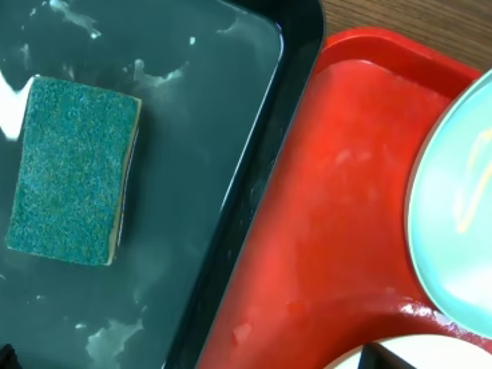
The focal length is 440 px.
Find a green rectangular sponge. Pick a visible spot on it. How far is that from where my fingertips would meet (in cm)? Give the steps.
Where the fingertips would meet: at (186, 368), depth ≈ 9.5 cm
Green rectangular sponge: at (74, 171), depth ≈ 21.8 cm
Ahead = object depth - fingertip depth = 21.8 - 9.5 = 12.3 cm
Right of the fingertips ≈ -5.8 cm
Down from the fingertips ≈ -5.5 cm
Distance = √(ahead² + right² + down²) = √(12.3² + (-5.8)² + (-5.5)²) = 14.7 cm
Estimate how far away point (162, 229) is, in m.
0.256
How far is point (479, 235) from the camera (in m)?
0.273
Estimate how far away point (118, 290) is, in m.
0.260
